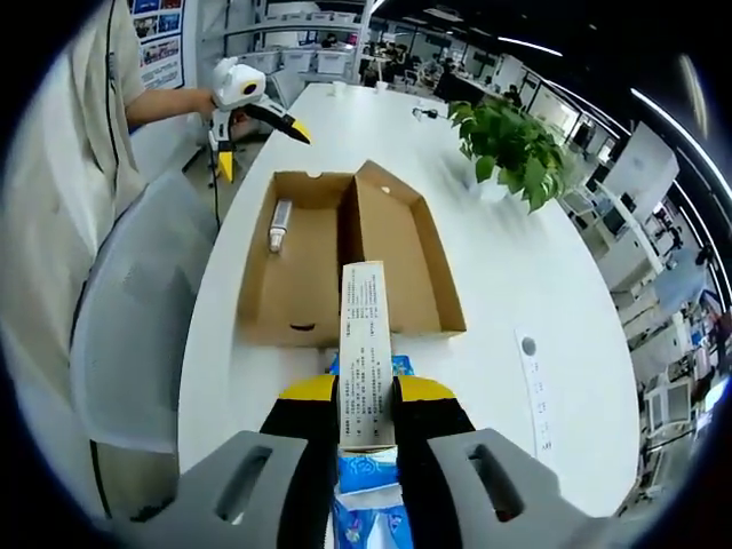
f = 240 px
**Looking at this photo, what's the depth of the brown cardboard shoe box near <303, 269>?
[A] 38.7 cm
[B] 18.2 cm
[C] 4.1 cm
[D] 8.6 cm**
[A]

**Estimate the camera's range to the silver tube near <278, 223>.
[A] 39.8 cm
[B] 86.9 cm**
[A]

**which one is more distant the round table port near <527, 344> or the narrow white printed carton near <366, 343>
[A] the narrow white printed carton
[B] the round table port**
[B]

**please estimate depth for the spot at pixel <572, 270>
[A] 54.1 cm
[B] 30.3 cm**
[A]

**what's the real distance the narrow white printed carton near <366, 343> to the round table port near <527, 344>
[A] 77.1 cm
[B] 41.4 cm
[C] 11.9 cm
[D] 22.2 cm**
[B]

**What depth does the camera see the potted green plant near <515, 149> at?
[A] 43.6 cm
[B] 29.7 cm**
[A]

